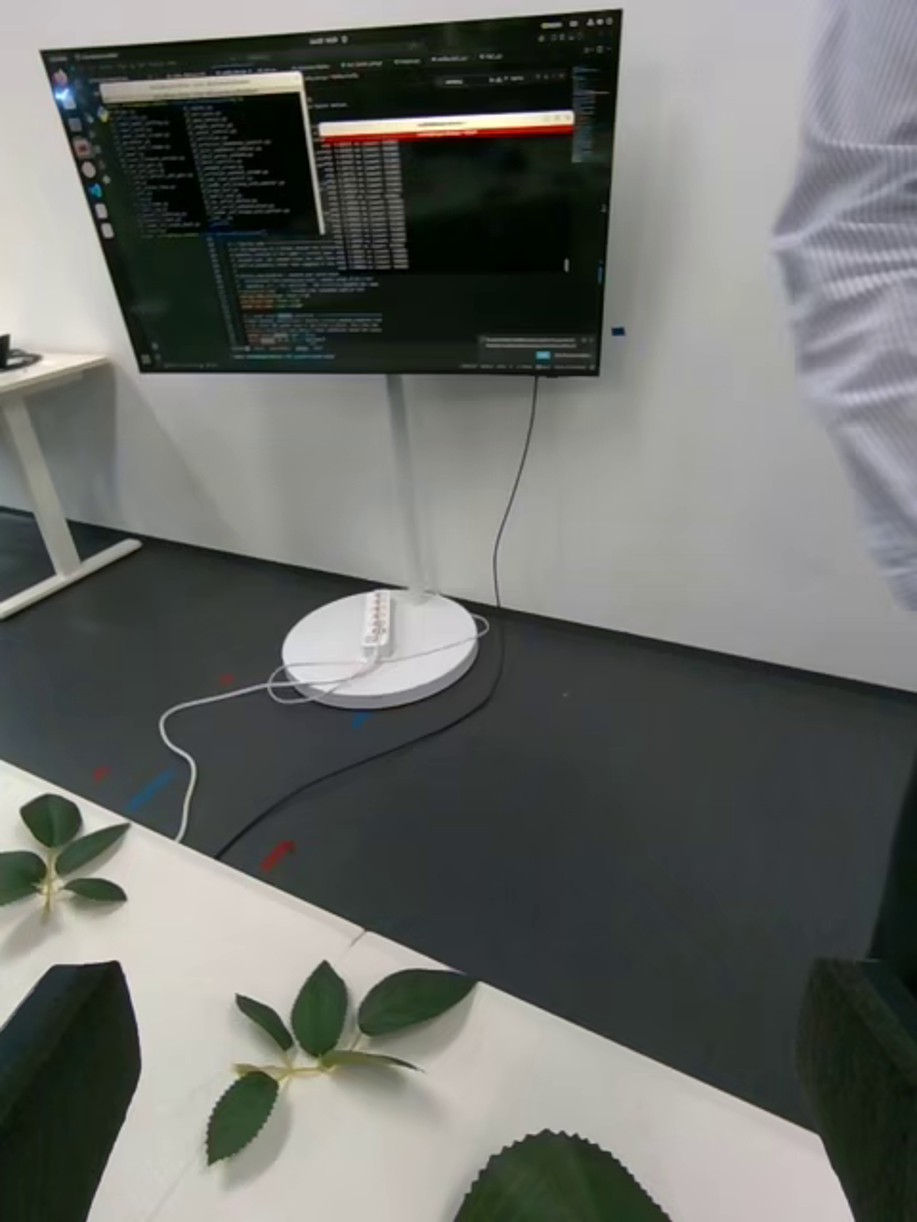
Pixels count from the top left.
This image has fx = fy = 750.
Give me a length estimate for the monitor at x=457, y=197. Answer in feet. 3.6
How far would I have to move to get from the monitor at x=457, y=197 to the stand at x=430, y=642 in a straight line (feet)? 3.5
